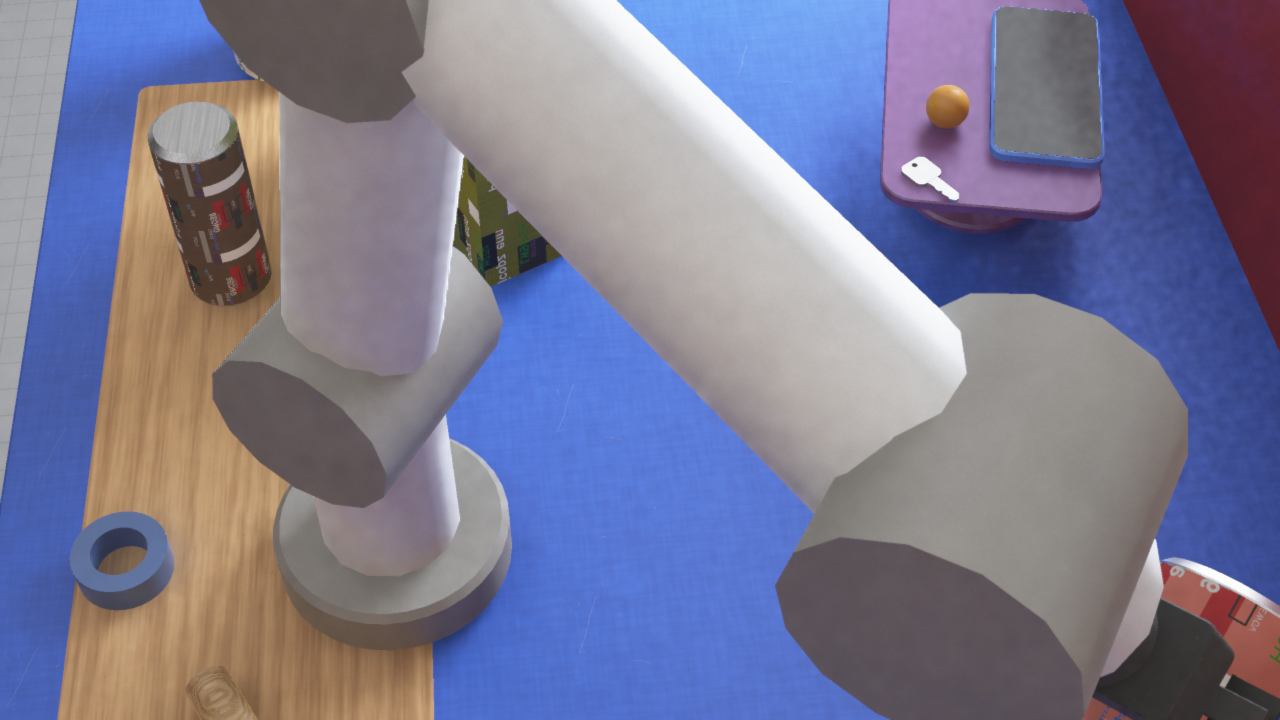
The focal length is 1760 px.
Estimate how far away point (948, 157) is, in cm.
109.5
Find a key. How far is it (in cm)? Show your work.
Location: (928, 177)
Endpoints: (909, 163), (957, 200)
Span in the image = √((957 − 909)² + (200 − 163)²) = 61 px
Real span ≈ 3.9 cm
Distance from the camera = focal length × real span ÷ span in the image = 1760 × 3.9 ÷ 61 = 112.5 cm
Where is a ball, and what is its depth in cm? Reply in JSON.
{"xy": [947, 106], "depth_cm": 109.1}
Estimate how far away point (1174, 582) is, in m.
0.748
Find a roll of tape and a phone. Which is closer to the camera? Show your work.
Roll of tape: at (130, 582), depth ≈ 97.4 cm
Phone: at (1046, 88), depth ≈ 112.4 cm
Depths: 97.4 < 112.4
Closer to the camera: roll of tape
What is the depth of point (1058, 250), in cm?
116.3
